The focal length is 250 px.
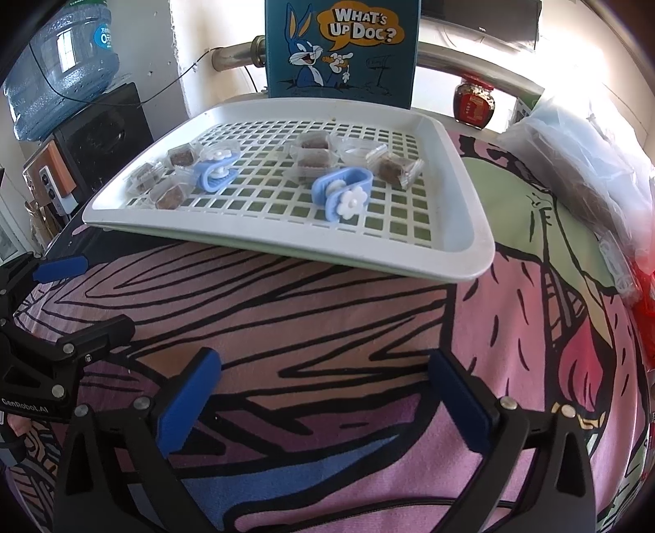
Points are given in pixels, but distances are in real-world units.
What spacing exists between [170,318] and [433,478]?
0.520 feet

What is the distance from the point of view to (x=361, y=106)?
24.9 cm

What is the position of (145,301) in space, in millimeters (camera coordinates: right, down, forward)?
(-114, 16, 131)

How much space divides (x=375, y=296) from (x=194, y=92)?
1.782ft

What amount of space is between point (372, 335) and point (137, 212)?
158mm

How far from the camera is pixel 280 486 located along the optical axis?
0.08m

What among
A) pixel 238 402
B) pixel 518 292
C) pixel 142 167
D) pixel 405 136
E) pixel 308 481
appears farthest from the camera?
pixel 405 136

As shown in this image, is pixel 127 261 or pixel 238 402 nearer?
pixel 238 402

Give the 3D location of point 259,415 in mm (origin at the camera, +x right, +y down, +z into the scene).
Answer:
(-29, 61, 97)

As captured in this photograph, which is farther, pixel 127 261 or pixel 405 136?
pixel 405 136

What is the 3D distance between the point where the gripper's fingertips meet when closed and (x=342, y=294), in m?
0.03

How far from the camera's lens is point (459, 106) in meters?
0.34

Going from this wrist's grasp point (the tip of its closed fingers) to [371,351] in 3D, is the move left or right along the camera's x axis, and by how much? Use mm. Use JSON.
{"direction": "right", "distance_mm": 21}

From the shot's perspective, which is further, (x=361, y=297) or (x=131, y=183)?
(x=131, y=183)

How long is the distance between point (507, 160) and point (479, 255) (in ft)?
0.91

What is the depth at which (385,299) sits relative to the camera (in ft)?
0.43

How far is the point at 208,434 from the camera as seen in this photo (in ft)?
0.29

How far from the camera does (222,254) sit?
0.15 meters

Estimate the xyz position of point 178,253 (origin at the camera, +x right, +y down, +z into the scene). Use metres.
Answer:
(-0.102, -0.016, 0.154)

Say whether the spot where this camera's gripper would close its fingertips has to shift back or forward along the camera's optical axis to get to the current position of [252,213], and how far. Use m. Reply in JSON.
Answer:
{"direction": "forward", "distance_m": 0.028}

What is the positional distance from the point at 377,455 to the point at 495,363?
78mm

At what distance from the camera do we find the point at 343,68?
12.28 inches

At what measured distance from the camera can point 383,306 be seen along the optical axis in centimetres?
12.9

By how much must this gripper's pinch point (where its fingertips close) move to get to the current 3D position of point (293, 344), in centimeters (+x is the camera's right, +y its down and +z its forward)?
(-1.6, -0.4, -1.2)

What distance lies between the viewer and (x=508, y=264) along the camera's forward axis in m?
0.15

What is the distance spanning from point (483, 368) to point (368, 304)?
0.238 feet

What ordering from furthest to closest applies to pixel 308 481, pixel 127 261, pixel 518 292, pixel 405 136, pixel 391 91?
pixel 391 91 > pixel 405 136 > pixel 127 261 > pixel 518 292 > pixel 308 481
